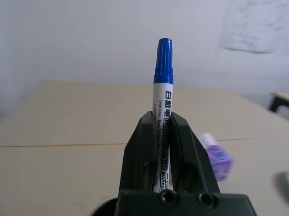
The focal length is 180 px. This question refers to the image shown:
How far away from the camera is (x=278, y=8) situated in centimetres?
102.0

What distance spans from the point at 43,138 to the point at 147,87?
578 mm

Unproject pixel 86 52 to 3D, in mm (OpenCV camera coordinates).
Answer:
(-291, -293, 905)

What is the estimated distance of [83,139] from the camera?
1.599ft

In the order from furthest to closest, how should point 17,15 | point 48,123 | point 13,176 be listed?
1. point 17,15
2. point 48,123
3. point 13,176

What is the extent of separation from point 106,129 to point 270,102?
1295mm

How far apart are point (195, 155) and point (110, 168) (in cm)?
35.3

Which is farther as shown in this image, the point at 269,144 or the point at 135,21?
the point at 135,21

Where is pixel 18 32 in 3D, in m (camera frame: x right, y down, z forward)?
(-0.574, -0.353, 0.812)

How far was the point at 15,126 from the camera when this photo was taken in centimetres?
50.4

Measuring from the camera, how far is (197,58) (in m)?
1.040

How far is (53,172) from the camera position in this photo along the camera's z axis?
37.5 cm

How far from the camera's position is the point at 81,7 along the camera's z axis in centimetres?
82.2

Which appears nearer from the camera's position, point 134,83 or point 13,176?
point 13,176

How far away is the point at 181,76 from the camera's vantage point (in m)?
1.071

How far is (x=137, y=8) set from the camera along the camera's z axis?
2.852 ft

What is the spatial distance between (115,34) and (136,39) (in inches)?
4.31
